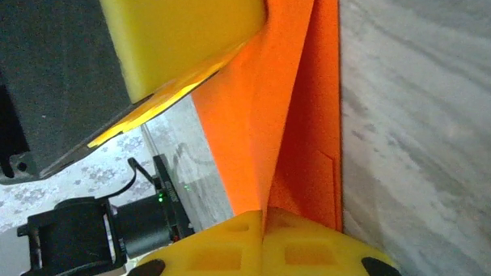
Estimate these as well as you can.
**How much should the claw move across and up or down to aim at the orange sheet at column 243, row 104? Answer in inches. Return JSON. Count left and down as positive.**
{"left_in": 0.2, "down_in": -1.1}

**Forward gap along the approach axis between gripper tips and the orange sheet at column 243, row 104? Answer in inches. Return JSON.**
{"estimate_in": 1.0}

